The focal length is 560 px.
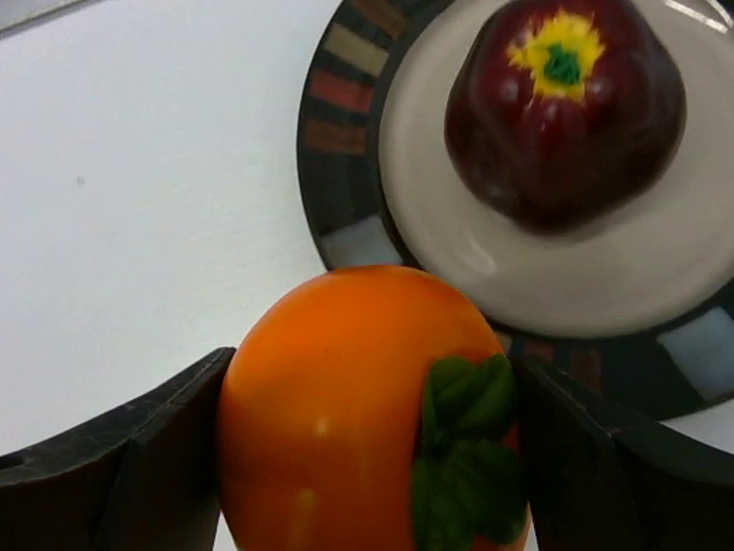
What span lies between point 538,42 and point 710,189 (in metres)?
0.11

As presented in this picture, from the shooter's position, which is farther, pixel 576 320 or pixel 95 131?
pixel 95 131

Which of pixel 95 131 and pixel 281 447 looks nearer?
pixel 281 447

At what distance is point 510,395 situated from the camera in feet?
0.39

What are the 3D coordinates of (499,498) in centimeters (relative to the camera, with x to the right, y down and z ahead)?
(2.7, 4.5, 11.0)

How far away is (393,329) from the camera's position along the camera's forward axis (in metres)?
0.11

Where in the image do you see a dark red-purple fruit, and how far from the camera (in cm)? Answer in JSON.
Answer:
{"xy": [564, 96], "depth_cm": 14.6}

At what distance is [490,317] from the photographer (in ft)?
0.72

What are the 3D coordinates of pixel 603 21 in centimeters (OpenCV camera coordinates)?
(6.3, -6.7, 14.7)

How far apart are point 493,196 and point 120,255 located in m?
0.18

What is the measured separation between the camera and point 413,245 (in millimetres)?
228

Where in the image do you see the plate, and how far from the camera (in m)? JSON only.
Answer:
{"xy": [351, 90], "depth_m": 0.233}

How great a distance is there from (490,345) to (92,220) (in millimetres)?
222

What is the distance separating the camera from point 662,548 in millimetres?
67

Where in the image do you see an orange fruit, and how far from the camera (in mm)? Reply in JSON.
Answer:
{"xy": [359, 443], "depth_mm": 100}

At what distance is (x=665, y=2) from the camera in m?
0.23

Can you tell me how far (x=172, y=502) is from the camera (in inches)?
3.88

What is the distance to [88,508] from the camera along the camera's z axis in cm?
7.1

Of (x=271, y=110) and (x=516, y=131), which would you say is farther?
(x=271, y=110)

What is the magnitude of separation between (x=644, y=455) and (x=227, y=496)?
79 millimetres
